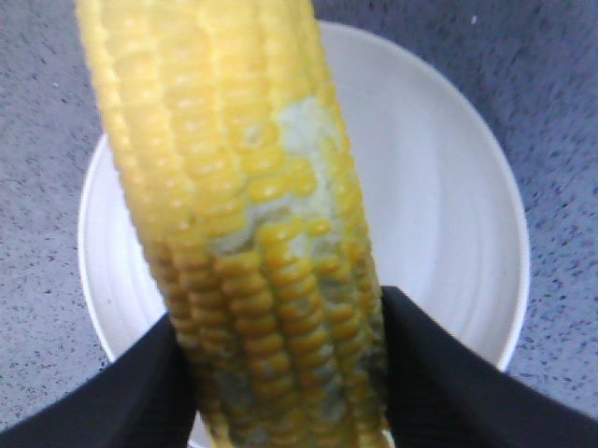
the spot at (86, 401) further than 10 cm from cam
No.

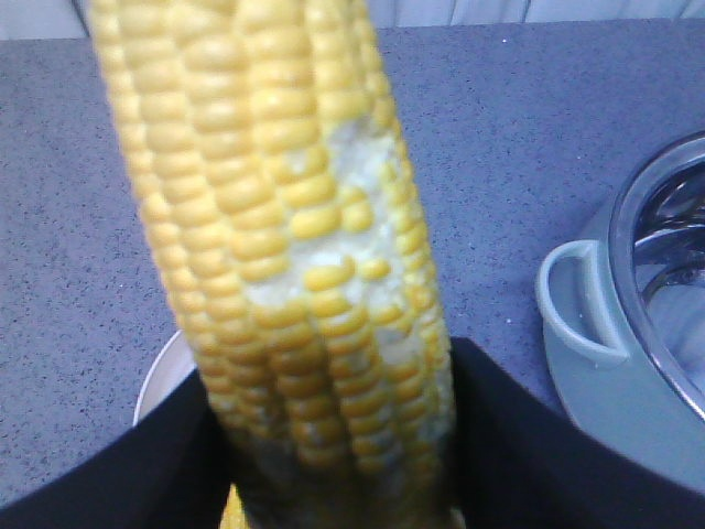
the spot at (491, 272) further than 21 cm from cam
Yes.

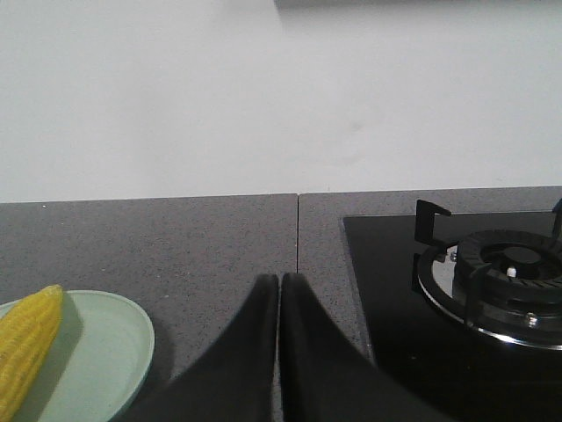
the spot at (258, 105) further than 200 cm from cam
No.

